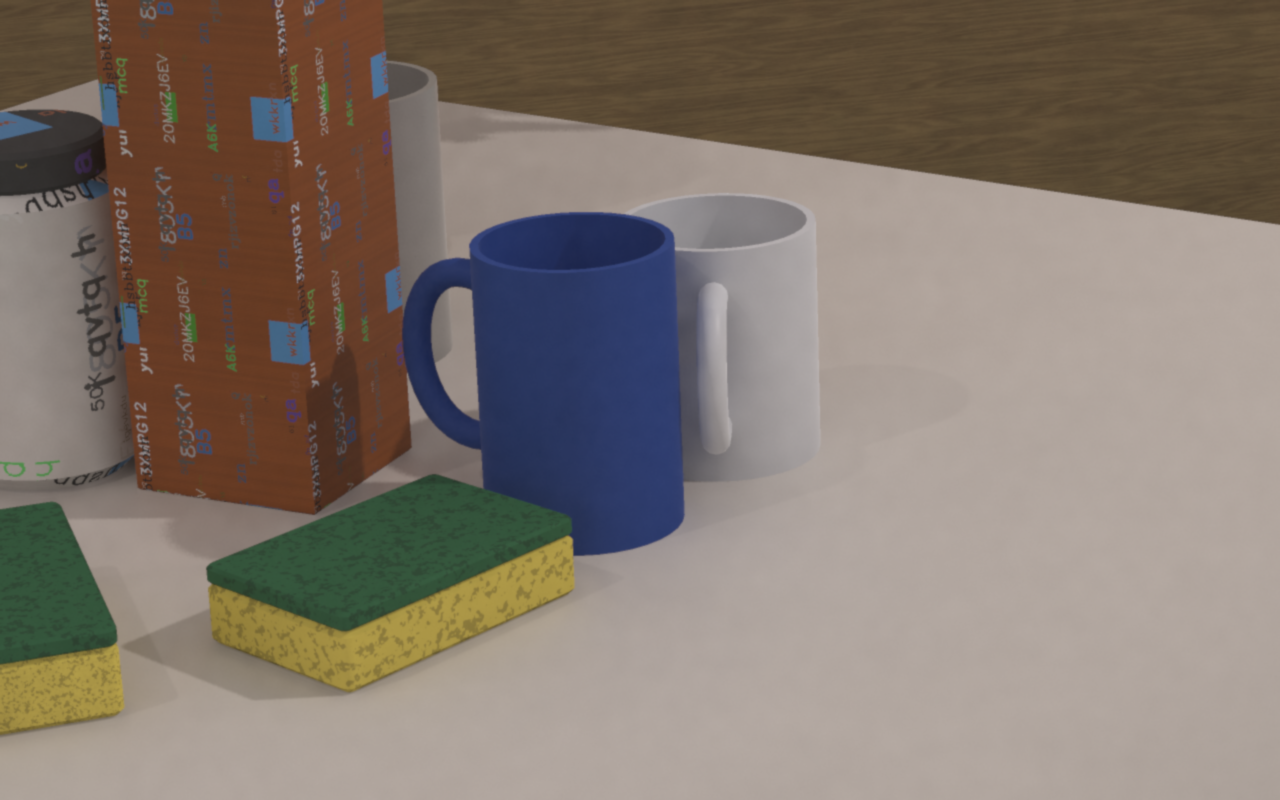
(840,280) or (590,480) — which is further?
(840,280)

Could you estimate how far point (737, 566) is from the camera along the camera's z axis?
1081 mm

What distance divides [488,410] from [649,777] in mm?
195

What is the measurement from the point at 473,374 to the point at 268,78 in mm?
213

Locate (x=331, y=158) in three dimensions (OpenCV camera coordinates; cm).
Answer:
(-10.4, -8.1, 111.9)

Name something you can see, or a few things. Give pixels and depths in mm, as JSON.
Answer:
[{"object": "sponge", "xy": [390, 580], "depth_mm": 1013}]

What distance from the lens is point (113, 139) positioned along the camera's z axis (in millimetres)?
1122

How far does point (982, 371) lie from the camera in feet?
4.098

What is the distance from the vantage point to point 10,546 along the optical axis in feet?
3.427

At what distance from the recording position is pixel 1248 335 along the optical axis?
1.276 metres

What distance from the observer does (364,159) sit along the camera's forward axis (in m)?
1.140

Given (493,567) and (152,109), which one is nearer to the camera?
(493,567)

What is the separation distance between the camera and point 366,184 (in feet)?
3.749

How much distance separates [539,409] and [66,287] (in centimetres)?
18.1

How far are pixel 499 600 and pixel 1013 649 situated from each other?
160 millimetres

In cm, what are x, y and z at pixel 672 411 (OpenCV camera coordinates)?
(1.1, 0.4, 109.9)

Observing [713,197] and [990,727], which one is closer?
[990,727]

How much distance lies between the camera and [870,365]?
4.135ft
